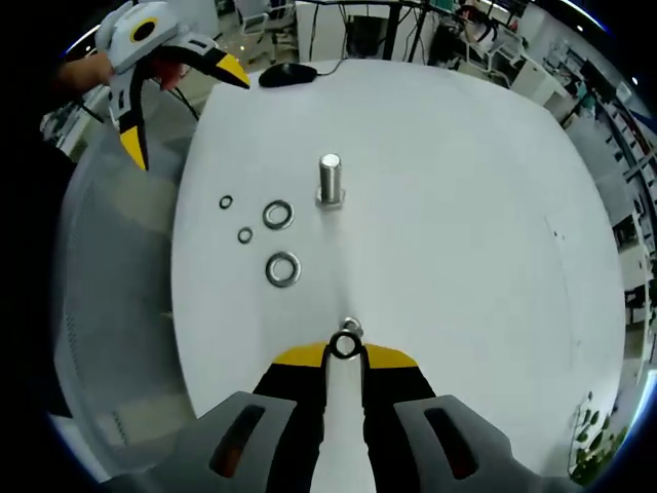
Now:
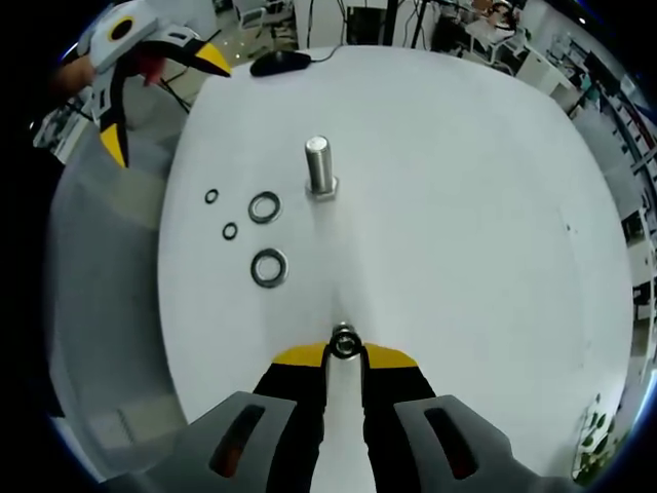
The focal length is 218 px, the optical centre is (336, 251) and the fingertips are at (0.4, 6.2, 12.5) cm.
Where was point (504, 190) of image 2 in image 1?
[495, 200]
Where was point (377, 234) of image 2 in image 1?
[379, 240]
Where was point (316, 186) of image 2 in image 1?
[326, 197]
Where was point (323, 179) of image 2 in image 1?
[333, 191]
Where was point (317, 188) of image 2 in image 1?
[327, 199]
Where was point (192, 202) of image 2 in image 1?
[206, 207]
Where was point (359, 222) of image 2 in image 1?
[363, 229]
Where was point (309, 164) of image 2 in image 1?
[321, 178]
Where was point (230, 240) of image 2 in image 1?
[245, 244]
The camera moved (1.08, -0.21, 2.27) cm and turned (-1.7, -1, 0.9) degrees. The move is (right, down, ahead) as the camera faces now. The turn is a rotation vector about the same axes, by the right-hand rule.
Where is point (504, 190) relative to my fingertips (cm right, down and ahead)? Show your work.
Match in image 1: (495, 200)
Lens distortion: too large to triangulate
Depth ≈ 21.1 cm
Right of the camera ≈ 21.6 cm
Down from the camera ≈ -7.8 cm
From the fingertips = (right, down, depth) - fingertips = (21.6, -7.8, 21.1) - (0.4, 6.2, 12.5) = (21.2, -14.0, 8.6) cm
Would the fingertips close on that exact spot? no
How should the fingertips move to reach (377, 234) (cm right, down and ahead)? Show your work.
Match in image 1: (379, 240)
Lens distortion: small
Without the rotation = (379, 240) rotated by (1.7, 1, -0.9) degrees = (383, 233)
Shift in x = 383 - 377 = 6 px, too small to triangulate
Depth ≈ 19.7 cm
Right of the camera = (x - centre x) · depth / focal length = (377 - 336) · 19.7 / 218 = 3.7 cm
Down from the camera = (y - centre y) · depth / focal length = (234 - 251) · 19.7 / 218 = -1.5 cm
From the fingertips = (right, down, depth) - fingertips = (3.7, -1.5, 19.7) - (0.4, 6.2, 12.5) = (3.3, -7.7, 7.2) cm
Would the fingertips close on that exact spot? no
